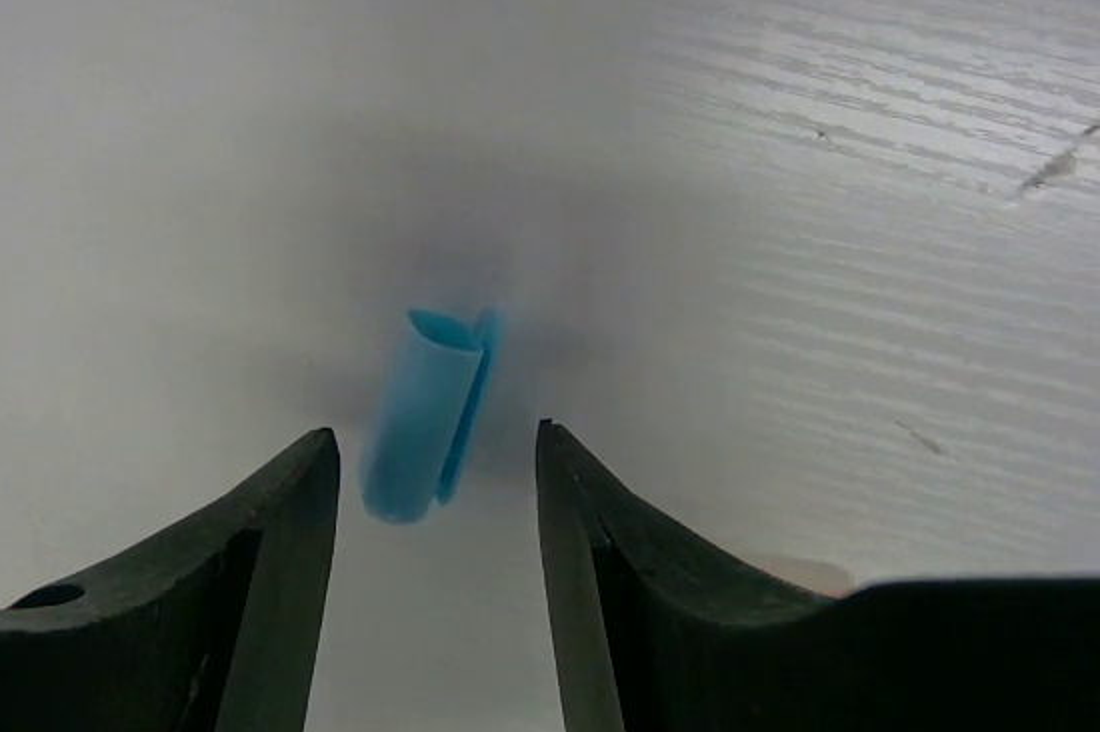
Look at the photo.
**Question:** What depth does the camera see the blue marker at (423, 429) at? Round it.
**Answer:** 15 centimeters

